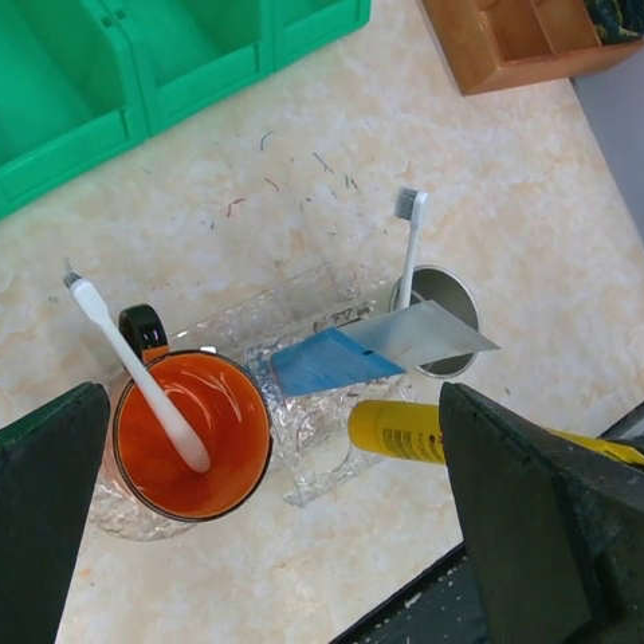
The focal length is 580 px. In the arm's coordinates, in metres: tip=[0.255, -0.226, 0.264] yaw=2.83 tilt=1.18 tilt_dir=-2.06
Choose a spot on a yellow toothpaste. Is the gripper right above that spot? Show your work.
Yellow toothpaste: at (404, 430)
Where the gripper would land: (134, 442)
Offset right in the picture: about 0.106 m
Offset up in the picture: about 0.003 m
Picture right, in the arm's axes = (cos(yaw), sin(yaw)) = (cos(2.83), sin(2.83)) = (-0.952, 0.307)
Picture up, in the arm's axes = (-sin(yaw), cos(yaw)) = (-0.307, -0.952)
Move = offset right * picture right + offset up * picture up = 0.106 * (-0.952, 0.307) + 0.003 * (-0.307, -0.952) = (-0.102, 0.030) m
New position = tip + move = (0.255, -0.226) + (-0.102, 0.030) = (0.153, -0.196) m
Distance to move = sqrt((-0.102)^2 + 0.030^2) = 0.106 m
Lined up (within 0.02 m)? 0.106 >= 0.02, so no
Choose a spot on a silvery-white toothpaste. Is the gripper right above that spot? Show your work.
Silvery-white toothpaste: at (424, 334)
Where the gripper would land: (134, 442)
Offset right in the picture: about 0.114 m
Offset up in the picture: about 0.047 m
Picture right, in the arm's axes = (cos(yaw), sin(yaw)) = (cos(2.83), sin(2.83)) = (-0.952, 0.307)
Picture up, in the arm's axes = (-sin(yaw), cos(yaw)) = (-0.307, -0.952)
Move = offset right * picture right + offset up * picture up = 0.114 * (-0.952, 0.307) + 0.047 * (-0.307, -0.952) = (-0.123, -0.010) m
New position = tip + move = (0.255, -0.226) + (-0.123, -0.010) = (0.132, -0.236) m
Distance to move = sqrt((-0.123)^2 + (-0.010)^2) = 0.123 m
Lined up (within 0.02 m)? 0.123 >= 0.02, so no
